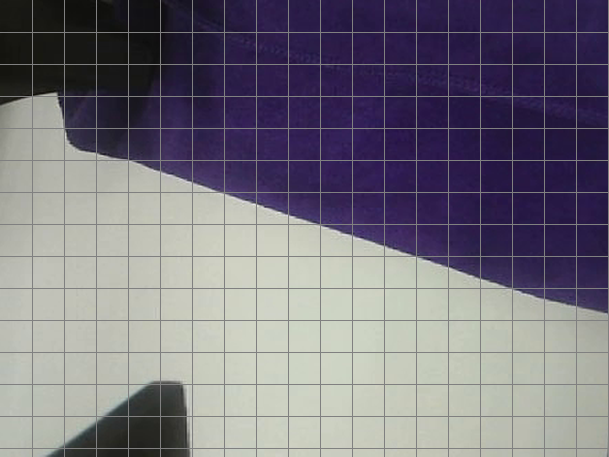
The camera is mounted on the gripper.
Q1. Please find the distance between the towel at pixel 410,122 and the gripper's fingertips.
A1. Roughly 185 mm.

